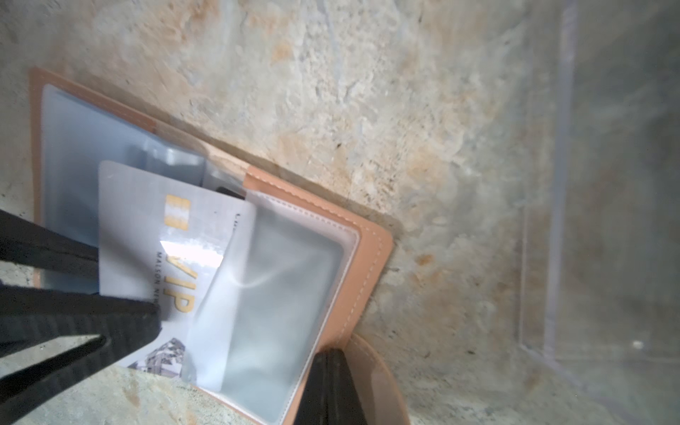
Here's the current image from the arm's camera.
> How much should the claw move across and up or down to aim at the sleeve near column 279, row 294? Measure in metres. Leave out the unit. Use signs: + is right and down.
[-0.021, -0.020]
> What's the approach-axis offset to the sleeve near column 279, row 294 from the fingertips? Measure in metres. Leave out the unit.
0.013
